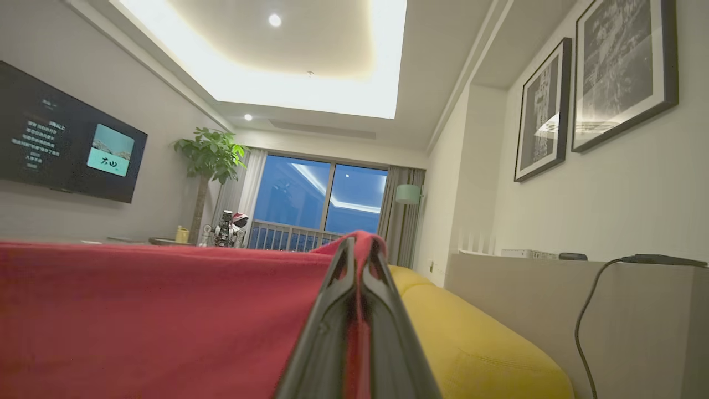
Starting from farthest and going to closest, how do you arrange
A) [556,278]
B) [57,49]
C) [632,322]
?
1. [57,49]
2. [556,278]
3. [632,322]

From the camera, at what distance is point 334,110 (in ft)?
9.670

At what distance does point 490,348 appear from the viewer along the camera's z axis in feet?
1.851

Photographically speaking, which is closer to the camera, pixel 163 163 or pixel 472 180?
pixel 472 180

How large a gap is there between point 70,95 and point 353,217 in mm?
2851

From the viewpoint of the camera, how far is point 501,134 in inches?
74.85

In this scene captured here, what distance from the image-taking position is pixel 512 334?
63.8cm

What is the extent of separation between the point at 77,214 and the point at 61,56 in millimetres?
1116

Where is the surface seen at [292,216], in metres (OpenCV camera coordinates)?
(-0.860, 0.242, 3.751)

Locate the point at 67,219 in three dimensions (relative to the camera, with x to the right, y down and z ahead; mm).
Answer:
(-2121, 150, 1929)

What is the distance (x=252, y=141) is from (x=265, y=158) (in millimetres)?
324

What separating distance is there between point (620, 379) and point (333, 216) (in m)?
3.325

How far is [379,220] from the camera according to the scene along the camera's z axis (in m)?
3.489

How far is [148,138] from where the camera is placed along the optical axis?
248.4 cm

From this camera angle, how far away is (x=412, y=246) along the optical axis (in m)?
3.275

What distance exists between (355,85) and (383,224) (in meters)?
1.654

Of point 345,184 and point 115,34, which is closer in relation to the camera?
point 115,34

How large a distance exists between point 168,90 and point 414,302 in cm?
292.1

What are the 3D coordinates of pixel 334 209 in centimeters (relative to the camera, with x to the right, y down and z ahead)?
(-27.6, 14.9, 370.4)

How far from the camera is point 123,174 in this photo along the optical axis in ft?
7.337

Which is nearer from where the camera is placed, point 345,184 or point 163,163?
point 163,163

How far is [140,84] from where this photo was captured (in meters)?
2.340

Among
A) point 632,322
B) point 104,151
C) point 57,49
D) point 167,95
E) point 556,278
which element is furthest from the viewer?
point 167,95
